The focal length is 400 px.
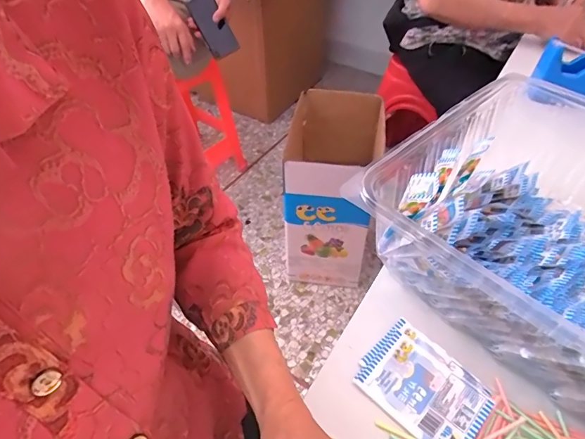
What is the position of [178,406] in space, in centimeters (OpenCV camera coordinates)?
(-9.7, 16.0, 34.9)

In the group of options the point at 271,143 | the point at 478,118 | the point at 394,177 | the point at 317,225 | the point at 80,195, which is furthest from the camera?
the point at 271,143

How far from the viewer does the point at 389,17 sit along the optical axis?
1.088m

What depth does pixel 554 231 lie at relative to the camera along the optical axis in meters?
0.421

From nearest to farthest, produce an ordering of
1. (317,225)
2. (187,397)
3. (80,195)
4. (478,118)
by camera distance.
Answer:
(80,195), (187,397), (478,118), (317,225)

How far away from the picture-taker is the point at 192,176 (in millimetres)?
339

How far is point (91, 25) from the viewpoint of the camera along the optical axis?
21.7cm

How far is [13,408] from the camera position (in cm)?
21.2

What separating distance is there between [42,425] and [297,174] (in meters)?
0.719

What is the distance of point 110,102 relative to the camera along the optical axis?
0.233 m

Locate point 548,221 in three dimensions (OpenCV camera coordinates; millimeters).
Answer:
(287, 3, 435)

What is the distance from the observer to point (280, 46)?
5.462ft

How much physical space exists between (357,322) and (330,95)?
812mm

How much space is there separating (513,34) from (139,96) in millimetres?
902

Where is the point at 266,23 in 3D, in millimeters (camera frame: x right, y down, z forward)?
(-101, -790, 1624)

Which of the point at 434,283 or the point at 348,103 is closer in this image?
the point at 434,283

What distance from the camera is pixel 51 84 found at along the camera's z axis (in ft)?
0.665

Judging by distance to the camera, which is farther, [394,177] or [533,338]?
[394,177]

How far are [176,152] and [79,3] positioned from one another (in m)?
0.114

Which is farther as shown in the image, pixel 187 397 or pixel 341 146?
pixel 341 146

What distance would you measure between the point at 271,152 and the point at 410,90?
27.25 inches

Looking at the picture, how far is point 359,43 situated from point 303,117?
843mm

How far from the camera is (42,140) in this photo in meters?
0.206
